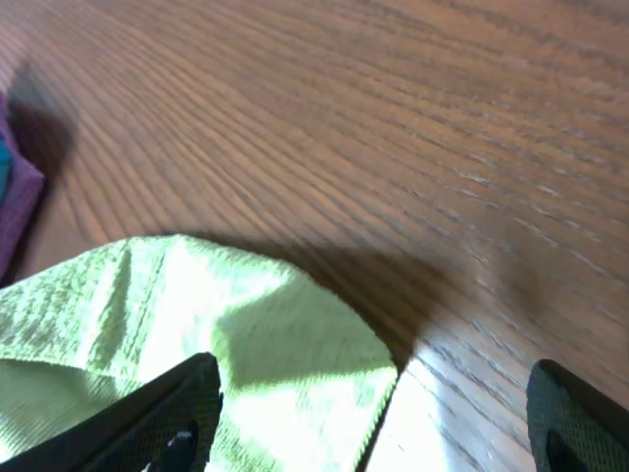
(1) From fingertips to the cloth at (159, 299), what's the distance? Report lengths in millimetres. Just the number.
Solution: 141
